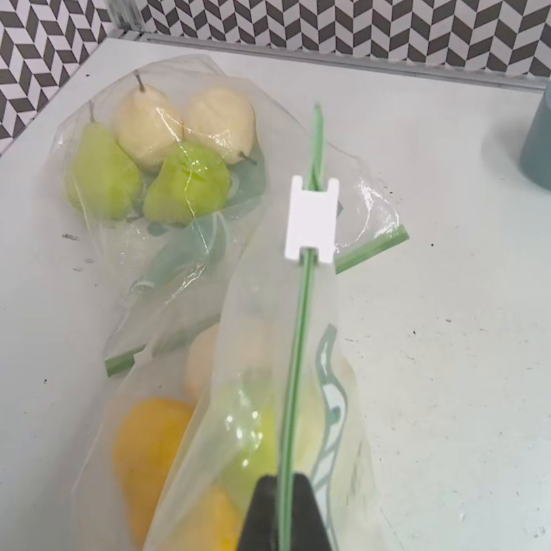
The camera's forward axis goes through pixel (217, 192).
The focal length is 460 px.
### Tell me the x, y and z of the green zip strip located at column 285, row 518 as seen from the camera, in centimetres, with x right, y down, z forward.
(0.7, 4.8, 7.7)

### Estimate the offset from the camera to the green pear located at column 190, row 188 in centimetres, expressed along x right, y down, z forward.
(-4.5, -2.0, 39.6)

